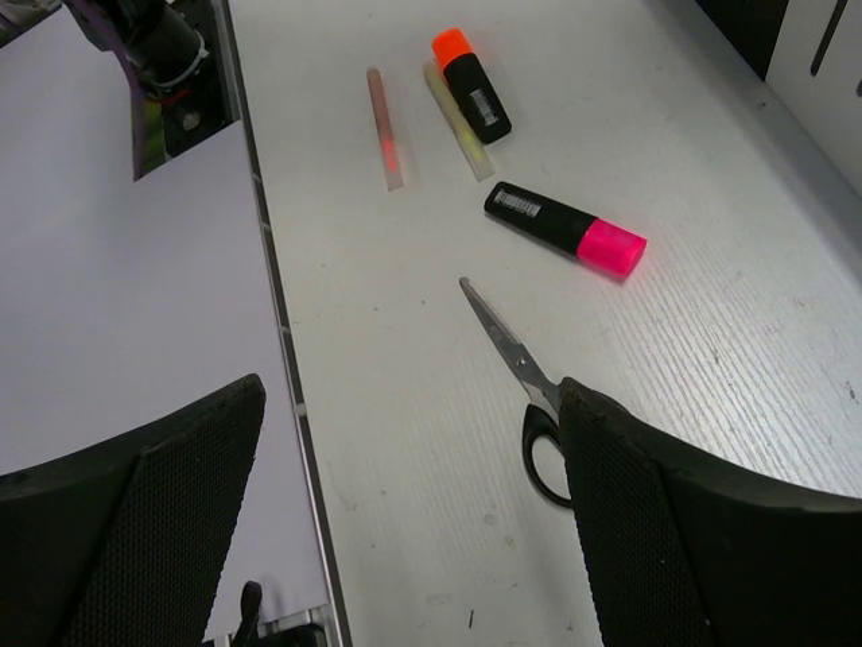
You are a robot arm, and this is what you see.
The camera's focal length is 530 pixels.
Question: Find the depth of the scissors. Report lengths in cm.
Answer: 30.2 centimetres.

Question: how much further does the gripper need to advance to be level with the highlighter at pixel (472, 88)
Report lengths in cm.
Answer: 29.4 centimetres.

Question: Say whether the arm needs to shift left or right to align with the scissors.
Answer: Right.

